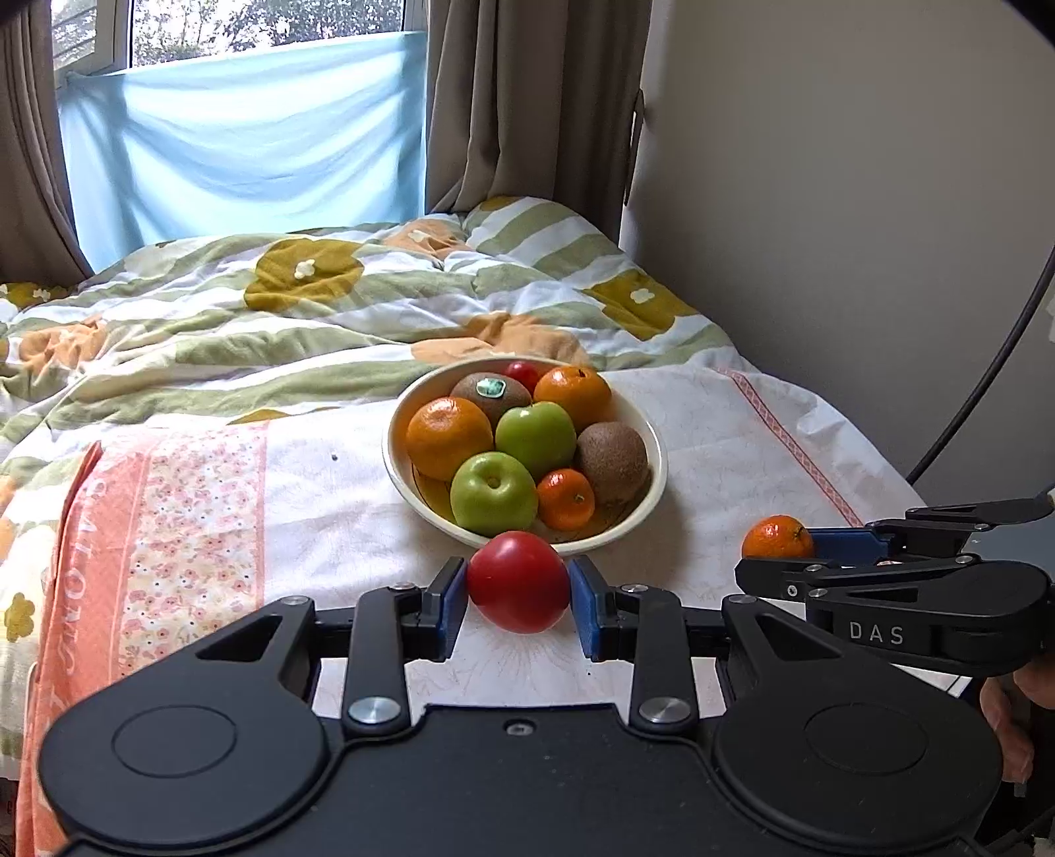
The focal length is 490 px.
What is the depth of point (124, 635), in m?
0.222
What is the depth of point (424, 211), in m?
1.326
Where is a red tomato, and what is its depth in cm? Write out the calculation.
Location: (514, 578)
Edge pixels: (487, 543), (553, 624)
Span in the image = √((553 - 487)² + (624 - 543)²) = 104 px
Actual span ≈ 3.2 cm
Depth = focal length · actual span / span in the image = 490 · 3.2 / 104 = 15.1 cm
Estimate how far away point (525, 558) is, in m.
0.141
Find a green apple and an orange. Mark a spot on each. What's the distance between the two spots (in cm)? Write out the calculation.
Green apple: pixel (492, 489), depth ≈ 28.1 cm
Orange: pixel (448, 430), depth ≈ 31.6 cm
Offset in the image plane ≈ 4.7 cm
Depth offset = 31.6 - 28.1 = 3.5 cm
Total distance = √(offset in the image plane² + depth offset²) = √(4.7² + 3.5²) = 5.9 cm
